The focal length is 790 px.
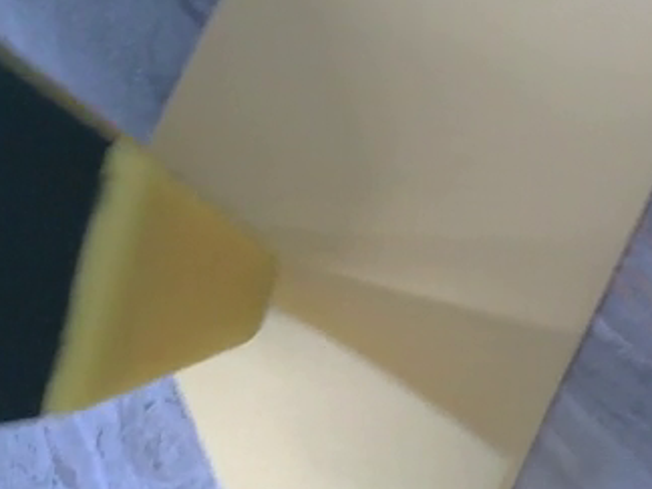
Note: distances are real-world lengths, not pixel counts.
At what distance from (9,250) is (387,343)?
9.5cm

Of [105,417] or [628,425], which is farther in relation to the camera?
[105,417]

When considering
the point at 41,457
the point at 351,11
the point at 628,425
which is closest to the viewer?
the point at 628,425

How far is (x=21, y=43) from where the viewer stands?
26.5cm

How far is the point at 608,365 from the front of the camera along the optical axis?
154 millimetres

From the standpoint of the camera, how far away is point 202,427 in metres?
0.193

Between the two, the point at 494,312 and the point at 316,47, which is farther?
the point at 316,47

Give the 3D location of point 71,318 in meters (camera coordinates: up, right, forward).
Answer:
(-0.009, -0.031, 0.100)

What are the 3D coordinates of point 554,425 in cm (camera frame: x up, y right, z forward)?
(-3.7, 4.7, 15.6)

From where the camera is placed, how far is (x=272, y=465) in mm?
179

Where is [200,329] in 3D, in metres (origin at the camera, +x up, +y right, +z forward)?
(-0.013, -0.018, 0.118)

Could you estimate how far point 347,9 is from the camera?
0.664 feet

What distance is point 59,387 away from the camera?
10.1 cm

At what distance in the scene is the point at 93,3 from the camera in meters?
0.253

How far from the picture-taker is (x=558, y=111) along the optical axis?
6.69 inches

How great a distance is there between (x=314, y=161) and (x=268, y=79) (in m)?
0.028

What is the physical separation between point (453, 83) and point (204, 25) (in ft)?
0.267

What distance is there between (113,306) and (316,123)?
0.107 metres

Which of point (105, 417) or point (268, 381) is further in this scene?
point (105, 417)

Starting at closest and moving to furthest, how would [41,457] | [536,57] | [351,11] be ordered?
[536,57] → [351,11] → [41,457]

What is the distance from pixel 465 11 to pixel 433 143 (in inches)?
1.29

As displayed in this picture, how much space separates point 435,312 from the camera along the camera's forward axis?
0.563 feet

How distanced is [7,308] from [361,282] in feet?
0.313
